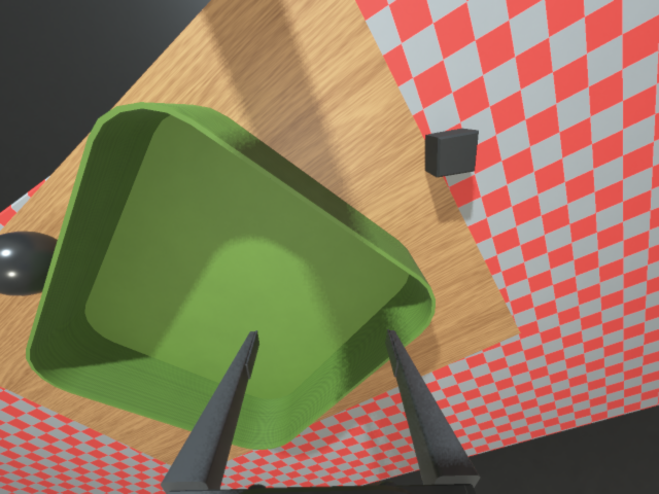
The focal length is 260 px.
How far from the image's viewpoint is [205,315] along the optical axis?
0.292 metres

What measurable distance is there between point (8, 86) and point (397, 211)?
4.482 feet

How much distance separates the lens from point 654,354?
34.7 centimetres

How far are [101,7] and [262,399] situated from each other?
116.2cm

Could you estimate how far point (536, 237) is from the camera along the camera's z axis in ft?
0.850

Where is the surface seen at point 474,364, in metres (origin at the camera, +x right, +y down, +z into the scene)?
(0.195, 0.159, 0.348)

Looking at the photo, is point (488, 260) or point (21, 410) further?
point (21, 410)

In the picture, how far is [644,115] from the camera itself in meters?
0.209

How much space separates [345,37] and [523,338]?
0.380m

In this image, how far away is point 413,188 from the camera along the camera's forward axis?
0.233 meters

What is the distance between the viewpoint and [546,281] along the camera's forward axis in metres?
0.285

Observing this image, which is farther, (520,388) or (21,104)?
(21,104)

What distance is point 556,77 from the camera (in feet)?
0.642

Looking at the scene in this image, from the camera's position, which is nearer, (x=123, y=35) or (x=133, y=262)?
(x=133, y=262)

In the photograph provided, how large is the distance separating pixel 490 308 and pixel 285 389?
28.4 centimetres

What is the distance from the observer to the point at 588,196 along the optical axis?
24.0 centimetres

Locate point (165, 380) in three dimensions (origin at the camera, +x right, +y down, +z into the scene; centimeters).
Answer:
(-19.8, 16.1, 31.1)
